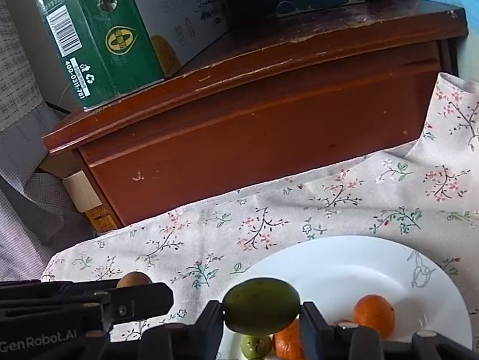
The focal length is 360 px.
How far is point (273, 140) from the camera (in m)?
0.395
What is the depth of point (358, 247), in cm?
30.3
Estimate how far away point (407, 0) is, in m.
0.369
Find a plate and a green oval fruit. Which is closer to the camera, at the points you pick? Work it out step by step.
Plate: at (361, 260), depth ≈ 29.6 cm
Green oval fruit: at (262, 305), depth ≈ 14.1 cm
Comparison: 14.1 < 29.6
Closer: green oval fruit
